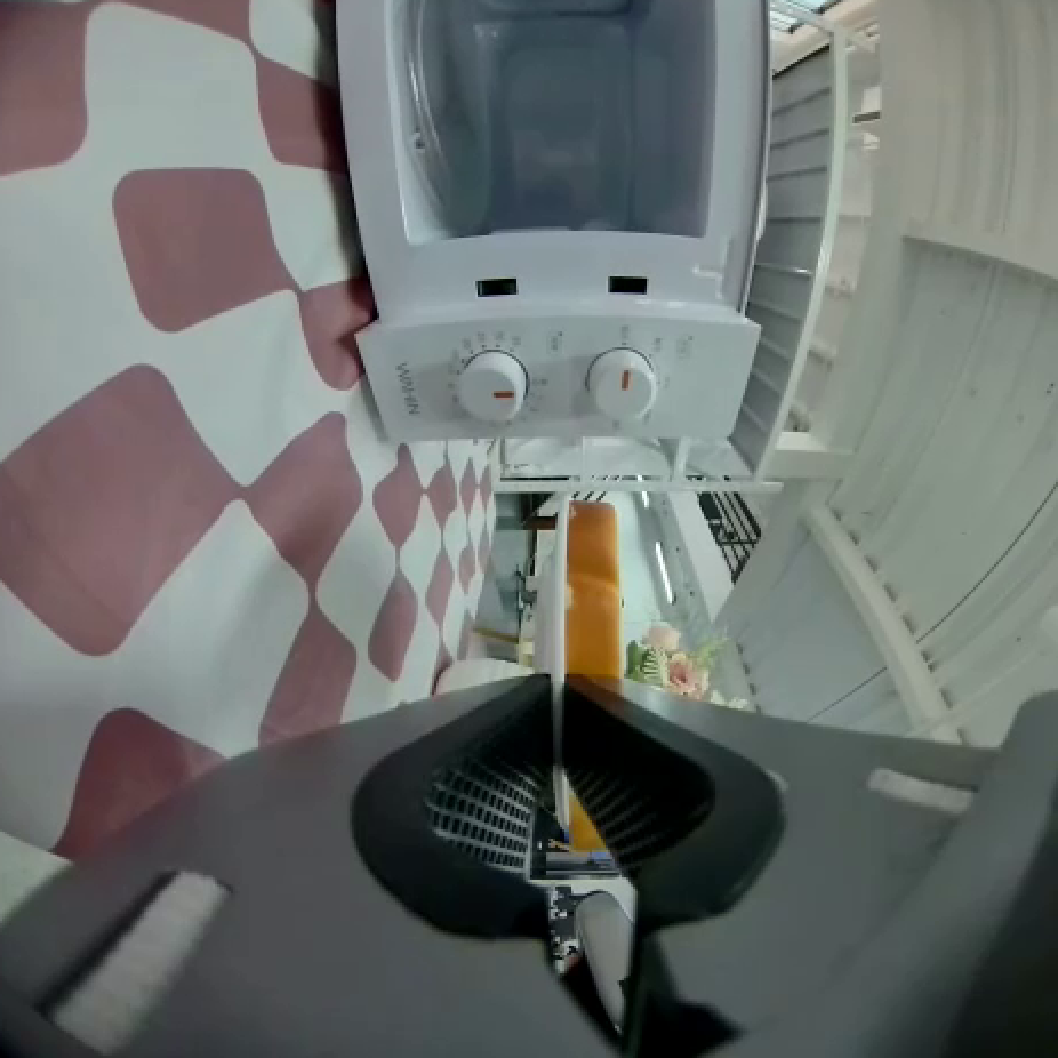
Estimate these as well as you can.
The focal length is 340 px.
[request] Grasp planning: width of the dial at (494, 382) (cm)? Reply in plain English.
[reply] That'd be about 3.8 cm.
